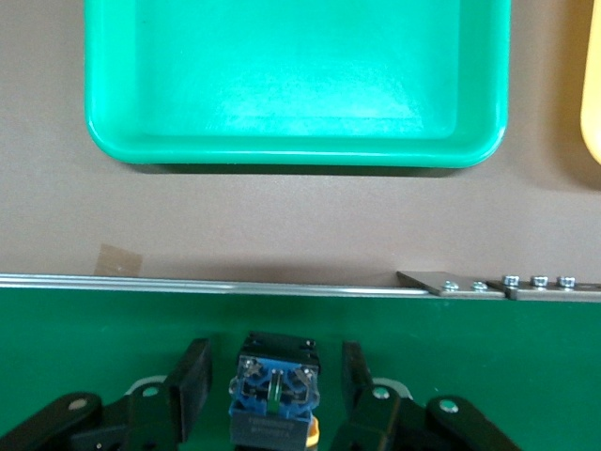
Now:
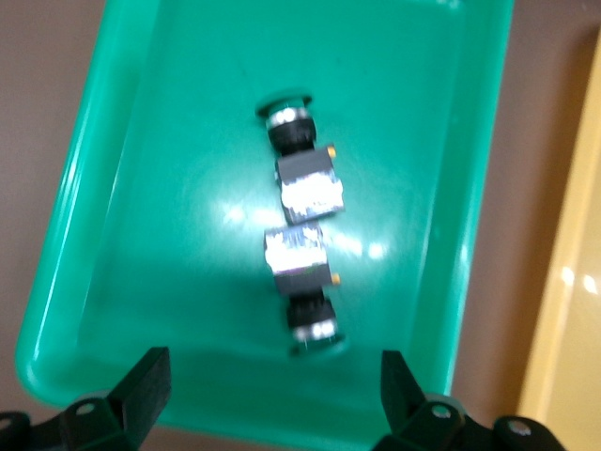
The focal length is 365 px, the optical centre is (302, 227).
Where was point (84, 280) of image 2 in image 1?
[131, 62]
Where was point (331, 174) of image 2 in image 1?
out of view
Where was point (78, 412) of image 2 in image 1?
on the gripper
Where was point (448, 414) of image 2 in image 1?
on the gripper
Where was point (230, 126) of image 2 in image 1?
out of view
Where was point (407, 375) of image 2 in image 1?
on the gripper
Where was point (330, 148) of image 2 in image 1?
out of view
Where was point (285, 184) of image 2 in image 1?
out of view
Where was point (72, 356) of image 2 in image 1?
[137, 132]
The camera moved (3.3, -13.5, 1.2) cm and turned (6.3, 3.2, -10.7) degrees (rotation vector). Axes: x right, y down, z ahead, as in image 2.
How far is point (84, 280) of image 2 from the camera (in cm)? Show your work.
Same point in image 1: (131, 62)
Lens distortion: small
With the camera's turn undone = (131, 62) rotated by (-6.3, -3.2, 10.7) degrees = (144, 75)
Disparity in y = 75 - 280 = -205 px
Pixels from centre = 75 - 227 = -152 px
Depth = (focal length * move down - pixels from centre * move ahead) / disparity = (365 * (-13.5) - (-152) * 1.2) / (-205) = (-4927.5 - (-182.4)) / (-205) = -4745.1 / (-205) = 23.1 cm
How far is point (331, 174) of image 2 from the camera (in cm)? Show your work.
Same point in image 1: out of view, so can't triangulate
Depth by eye: about 21.7 cm
